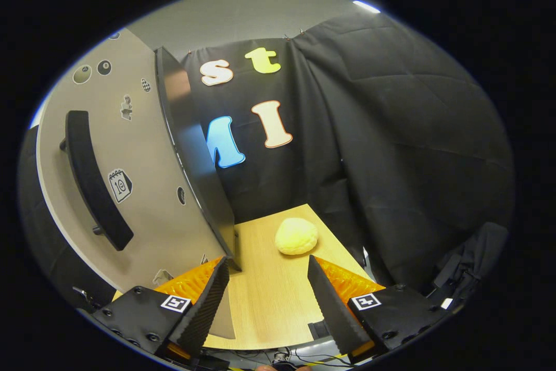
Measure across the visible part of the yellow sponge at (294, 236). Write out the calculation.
True size ~ 15.8 cm
Edge pixels: (275, 236), (318, 236)
Size in the image = 318 - 275 = 43 px
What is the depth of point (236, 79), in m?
0.729
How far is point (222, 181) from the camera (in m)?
0.851
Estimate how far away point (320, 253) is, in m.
0.552
